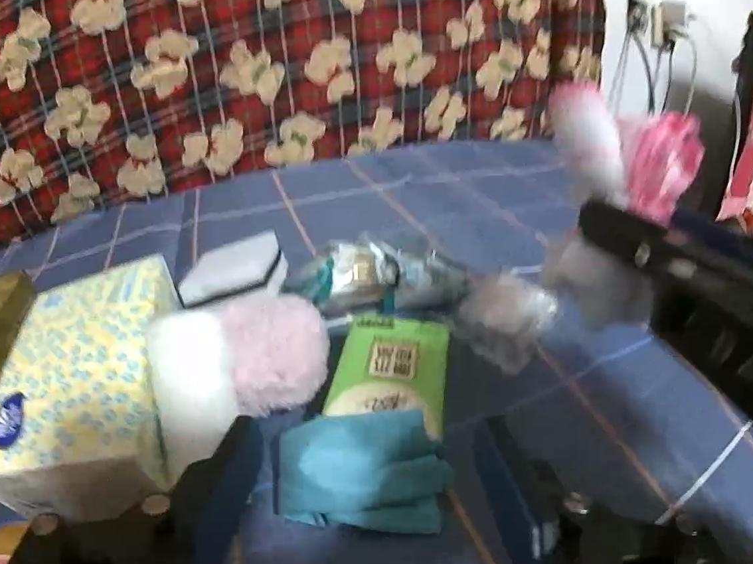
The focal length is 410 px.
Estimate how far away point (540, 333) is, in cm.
21.9
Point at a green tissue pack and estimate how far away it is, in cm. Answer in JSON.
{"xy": [391, 367], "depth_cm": 17.6}
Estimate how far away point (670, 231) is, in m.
0.096
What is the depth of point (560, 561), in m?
0.060
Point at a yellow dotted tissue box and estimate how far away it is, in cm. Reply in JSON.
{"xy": [70, 433], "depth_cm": 11.5}
